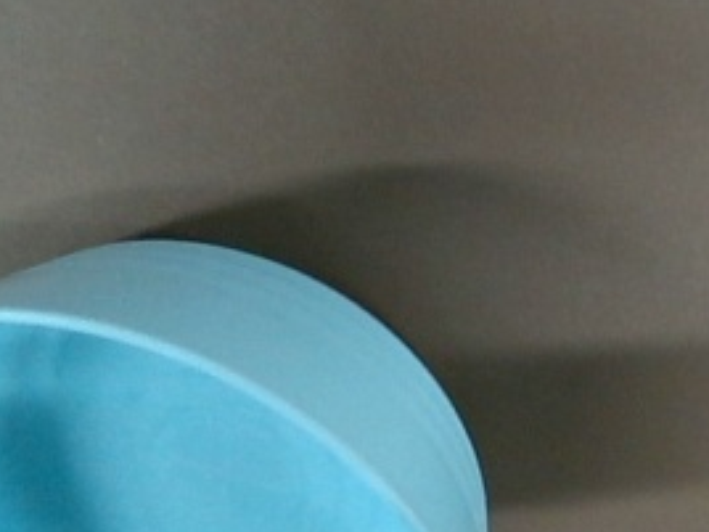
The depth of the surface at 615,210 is 162 mm.
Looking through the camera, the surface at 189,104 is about 170 mm away.
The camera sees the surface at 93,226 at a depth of 185 mm.
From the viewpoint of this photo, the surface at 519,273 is 171 mm away.
